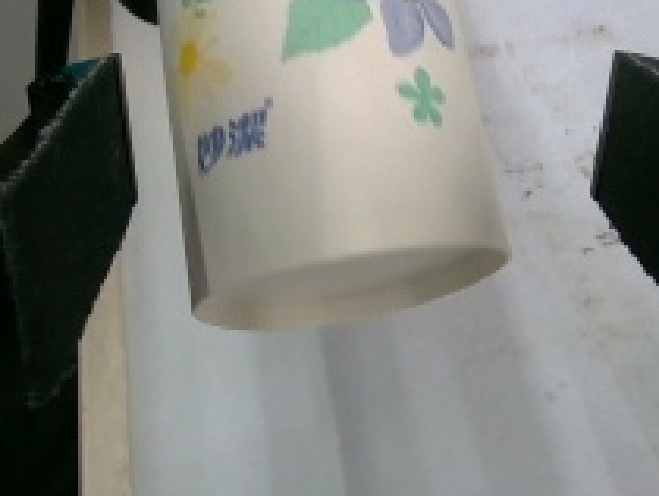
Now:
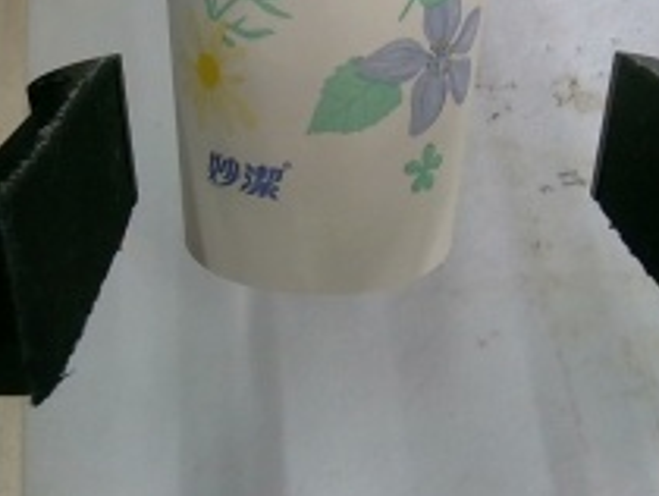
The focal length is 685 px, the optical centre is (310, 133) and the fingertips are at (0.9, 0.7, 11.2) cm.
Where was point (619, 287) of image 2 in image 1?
out of view
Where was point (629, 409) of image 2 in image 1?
out of view
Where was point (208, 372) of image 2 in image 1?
[297, 447]
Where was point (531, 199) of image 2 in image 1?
[575, 261]
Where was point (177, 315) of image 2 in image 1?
[262, 398]
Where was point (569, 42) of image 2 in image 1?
[585, 123]
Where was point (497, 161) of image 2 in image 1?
[537, 232]
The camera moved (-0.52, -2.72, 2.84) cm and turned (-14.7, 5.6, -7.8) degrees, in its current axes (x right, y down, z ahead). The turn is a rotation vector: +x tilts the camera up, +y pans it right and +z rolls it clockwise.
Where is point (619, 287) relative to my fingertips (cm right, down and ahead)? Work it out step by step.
Same point in image 1: out of view, so can't triangulate
Estimated depth ≈ 19.9 cm
Right of the camera = (x − centre x) × depth / focal length = (619 − 310) × 19.9 / 685 = 9.0 cm
Down from the camera = (y − centre y) × depth / focal length = (287 − 133) × 19.9 / 685 = 4.5 cm
Offset = (right, down, depth) − fingertips = (9.0, 4.5, 19.9) − (0.9, 0.7, 11.2) = (8.1, 3.8, 8.7) cm
Would the fingertips close on that exact spot? no
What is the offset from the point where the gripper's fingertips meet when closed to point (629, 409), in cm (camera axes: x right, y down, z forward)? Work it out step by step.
Same point in image 1: out of view, so can't triangulate
Estimated depth ≈ 18.5 cm
Right of the camera = (x − centre x) × depth / focal length = (629 − 310) × 18.5 / 685 = 8.6 cm
Down from the camera = (y − centre y) × depth / focal length = (409 − 133) × 18.5 / 685 = 7.5 cm
Offset = (right, down, depth) − fingertips = (8.6, 7.5, 18.5) − (0.9, 0.7, 11.2) = (7.7, 6.8, 7.3) cm
Would the fingertips close on that exact spot? no
